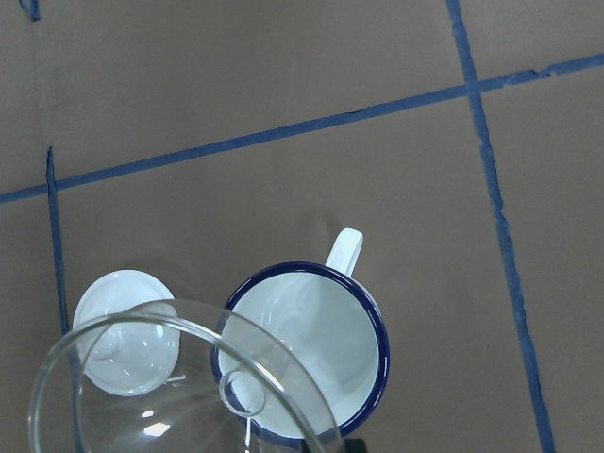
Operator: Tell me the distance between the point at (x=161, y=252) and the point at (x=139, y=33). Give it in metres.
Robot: 0.212 m
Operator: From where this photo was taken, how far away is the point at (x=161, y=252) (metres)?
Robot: 0.399 m
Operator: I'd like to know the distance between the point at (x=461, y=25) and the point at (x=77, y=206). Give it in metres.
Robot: 0.379 m
